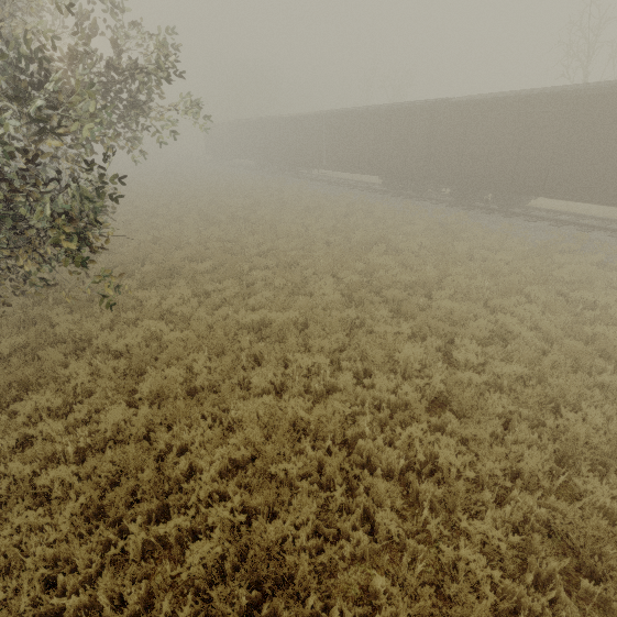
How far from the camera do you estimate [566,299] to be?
33.3 feet

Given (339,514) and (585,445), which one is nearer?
(339,514)

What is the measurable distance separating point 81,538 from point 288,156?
30071mm

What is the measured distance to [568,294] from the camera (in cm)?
1010

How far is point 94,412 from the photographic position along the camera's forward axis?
6347 mm

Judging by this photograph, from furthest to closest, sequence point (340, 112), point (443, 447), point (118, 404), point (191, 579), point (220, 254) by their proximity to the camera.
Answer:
1. point (340, 112)
2. point (220, 254)
3. point (118, 404)
4. point (443, 447)
5. point (191, 579)

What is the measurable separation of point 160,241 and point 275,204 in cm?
890

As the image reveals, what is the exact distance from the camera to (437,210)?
1821 cm

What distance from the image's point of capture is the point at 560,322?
845 centimetres

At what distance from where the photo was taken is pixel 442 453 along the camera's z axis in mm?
4959

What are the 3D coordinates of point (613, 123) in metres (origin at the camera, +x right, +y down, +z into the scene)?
(10.15, -6.17, 12.05)

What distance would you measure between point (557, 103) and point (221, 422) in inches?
628

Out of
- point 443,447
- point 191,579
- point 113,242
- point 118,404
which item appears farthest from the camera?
point 113,242

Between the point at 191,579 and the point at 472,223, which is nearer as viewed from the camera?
the point at 191,579

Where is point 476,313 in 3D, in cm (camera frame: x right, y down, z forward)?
(444, 14, 943)

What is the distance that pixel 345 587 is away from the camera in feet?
13.2

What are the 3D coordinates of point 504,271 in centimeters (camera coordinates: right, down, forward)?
(605, -116, 1107)

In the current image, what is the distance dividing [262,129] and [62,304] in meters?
28.1

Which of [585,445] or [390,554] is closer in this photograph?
[390,554]

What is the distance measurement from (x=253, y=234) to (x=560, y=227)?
12759 millimetres

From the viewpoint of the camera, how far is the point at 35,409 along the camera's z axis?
6.20 m

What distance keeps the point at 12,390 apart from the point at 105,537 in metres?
3.95

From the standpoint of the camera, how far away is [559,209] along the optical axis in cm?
1741
